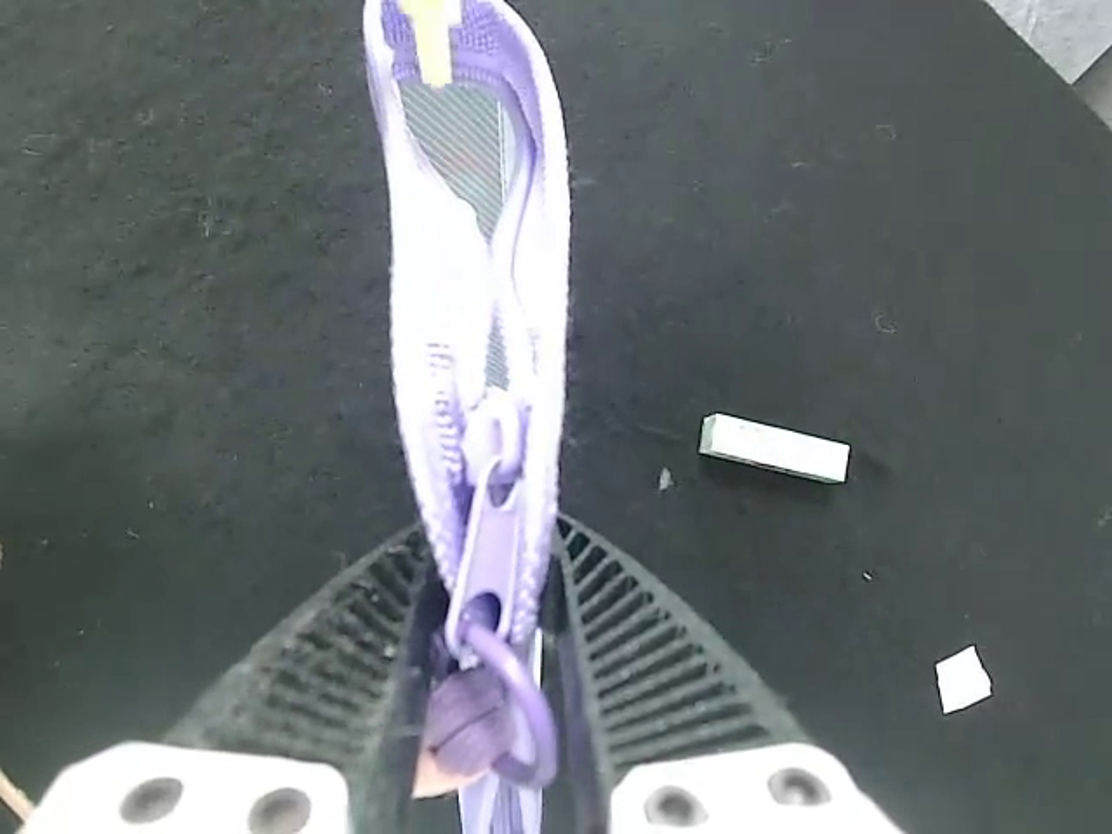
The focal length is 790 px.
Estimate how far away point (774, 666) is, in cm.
32.1
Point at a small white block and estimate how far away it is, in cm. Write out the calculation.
Pixel: (777, 445)
Edge pixels: (701, 431), (848, 465)
Apparent span = √((848 − 701)² + (465 − 431)²) = 151 px
Actual span ≈ 6.3 cm
Distance from the camera = focal length × actual span ÷ apparent span = 790 × 6.3 ÷ 151 = 33.0 cm
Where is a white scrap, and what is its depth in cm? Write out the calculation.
Pixel: (959, 680)
Edge pixels: (949, 658), (972, 706)
Apparent span = √((972 − 949)² + (706 − 658)²) = 53 px
Actual span ≈ 2.2 cm
Distance from the camera = focal length × actual span ÷ apparent span = 790 × 2.2 ÷ 53 = 32.8 cm
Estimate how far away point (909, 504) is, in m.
0.342
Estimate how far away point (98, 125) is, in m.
0.313
